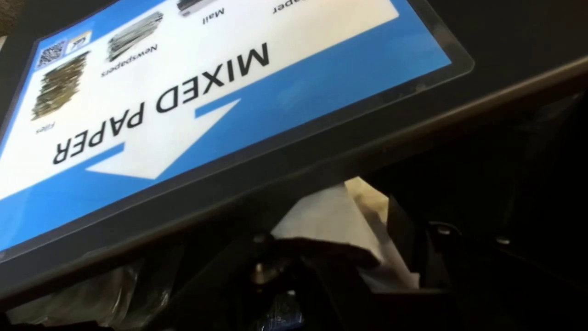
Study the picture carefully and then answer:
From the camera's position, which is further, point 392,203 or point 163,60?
point 163,60

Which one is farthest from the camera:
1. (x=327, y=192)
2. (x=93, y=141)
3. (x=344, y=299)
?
(x=93, y=141)

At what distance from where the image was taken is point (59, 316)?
0.811 ft

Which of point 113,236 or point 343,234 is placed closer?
point 343,234

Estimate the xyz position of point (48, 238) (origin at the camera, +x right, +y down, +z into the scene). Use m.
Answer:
(-0.128, 0.037, 0.175)

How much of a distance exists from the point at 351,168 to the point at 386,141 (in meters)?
0.018

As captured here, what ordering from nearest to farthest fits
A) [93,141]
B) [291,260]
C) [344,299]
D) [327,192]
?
1. [344,299]
2. [291,260]
3. [327,192]
4. [93,141]

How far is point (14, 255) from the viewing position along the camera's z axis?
17.8cm

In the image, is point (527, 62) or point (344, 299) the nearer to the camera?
point (344, 299)

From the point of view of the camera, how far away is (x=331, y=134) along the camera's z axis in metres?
0.142

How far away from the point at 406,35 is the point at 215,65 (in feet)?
0.340

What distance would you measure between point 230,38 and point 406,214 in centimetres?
14.0

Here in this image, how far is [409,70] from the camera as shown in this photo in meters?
0.142

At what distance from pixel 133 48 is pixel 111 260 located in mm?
151

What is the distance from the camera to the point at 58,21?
31.8cm

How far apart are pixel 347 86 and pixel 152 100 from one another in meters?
0.117

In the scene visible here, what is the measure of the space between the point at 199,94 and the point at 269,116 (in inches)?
2.01

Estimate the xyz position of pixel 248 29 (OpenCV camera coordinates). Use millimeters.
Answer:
(-27, -81, 198)

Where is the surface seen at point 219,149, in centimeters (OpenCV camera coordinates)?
(-3.6, -0.8, 16.0)

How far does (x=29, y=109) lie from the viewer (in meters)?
0.251

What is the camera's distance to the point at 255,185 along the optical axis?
0.473 ft

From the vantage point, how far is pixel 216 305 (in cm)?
8.8

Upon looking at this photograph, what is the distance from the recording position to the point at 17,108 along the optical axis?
0.850 ft
